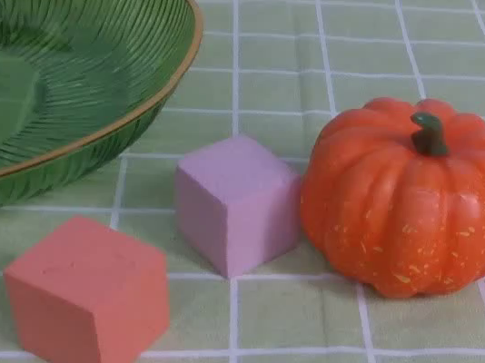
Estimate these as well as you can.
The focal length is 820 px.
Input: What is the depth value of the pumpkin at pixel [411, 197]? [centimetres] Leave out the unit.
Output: 27.7
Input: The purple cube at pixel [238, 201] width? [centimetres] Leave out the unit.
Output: 5.2
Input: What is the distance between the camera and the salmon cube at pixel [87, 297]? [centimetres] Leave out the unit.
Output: 25.0
